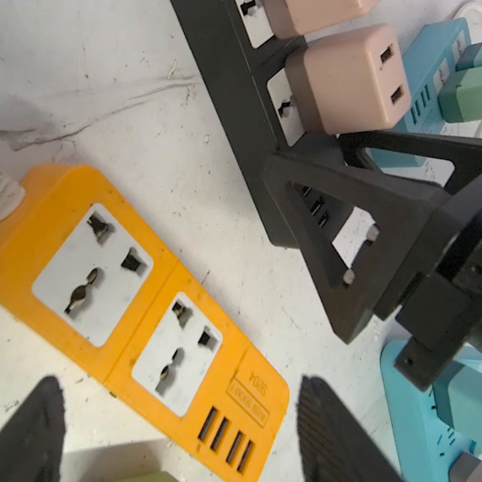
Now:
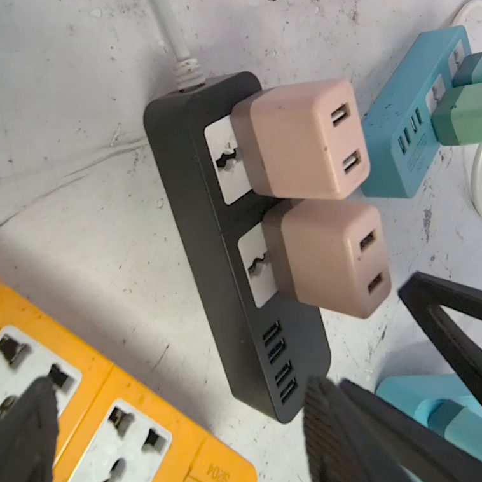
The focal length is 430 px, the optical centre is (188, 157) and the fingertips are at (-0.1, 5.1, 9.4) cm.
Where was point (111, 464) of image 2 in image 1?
[173, 351]
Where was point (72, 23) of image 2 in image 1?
out of view
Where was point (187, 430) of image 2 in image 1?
[234, 335]
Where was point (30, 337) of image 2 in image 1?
[114, 218]
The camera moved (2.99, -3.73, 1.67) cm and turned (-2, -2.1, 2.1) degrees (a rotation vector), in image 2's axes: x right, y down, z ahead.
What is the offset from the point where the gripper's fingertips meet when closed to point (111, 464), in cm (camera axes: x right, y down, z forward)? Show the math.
In image 1: (173, 351)
Lens distortion: small
Corrected for the turn = (173, 351) rotated by (2, 2.1, -2.1) degrees = (196, 333)
Shift in y = 333 − 464 = -131 px
Pixels from centre = 333 − 157 = 176 px
Depth = (focal length × move down − pixels from centre × move ahead) / shift = (430 × (-3.73) − 176 × 1.67) / (-131) = (-1603.9 − 293.92) / (-131) = -1897.82 / (-131) = 14.5 cm
Right of the camera ≈ -2.6 cm
Down from the camera ≈ 9.7 cm
From the fingertips = (right, down, depth) − fingertips = (-2.6, 9.7, 14.5) − (-0.1, 5.1, 9.4) = (-2.5, 4.6, 5.1) cm
Between the fingers? no
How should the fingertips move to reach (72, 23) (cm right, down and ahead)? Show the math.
In image 1: out of view, so can't triangulate
Depth ≈ 17.7 cm
Right of the camera ≈ -4.8 cm
Down from the camera ≈ -5.2 cm
From the fingertips = (right, down, depth) − fingertips = (-4.8, -5.2, 17.7) − (-0.1, 5.1, 9.4) = (-4.7, -10.3, 8.3) cm
Between the fingers? no
